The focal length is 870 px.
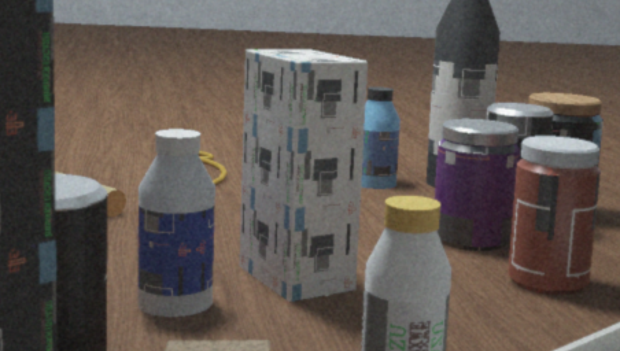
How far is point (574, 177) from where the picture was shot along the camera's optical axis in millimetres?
650

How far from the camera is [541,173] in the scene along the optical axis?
0.657m

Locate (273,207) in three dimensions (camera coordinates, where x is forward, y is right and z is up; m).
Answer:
(0.661, -0.027, -0.024)

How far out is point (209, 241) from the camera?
2.049 feet

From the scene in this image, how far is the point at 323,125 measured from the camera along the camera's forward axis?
63.1 cm

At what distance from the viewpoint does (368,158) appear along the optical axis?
39.26 inches

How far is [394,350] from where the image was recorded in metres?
0.466

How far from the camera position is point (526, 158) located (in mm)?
672

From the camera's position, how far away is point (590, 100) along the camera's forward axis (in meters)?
0.877

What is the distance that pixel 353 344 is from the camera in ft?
1.900
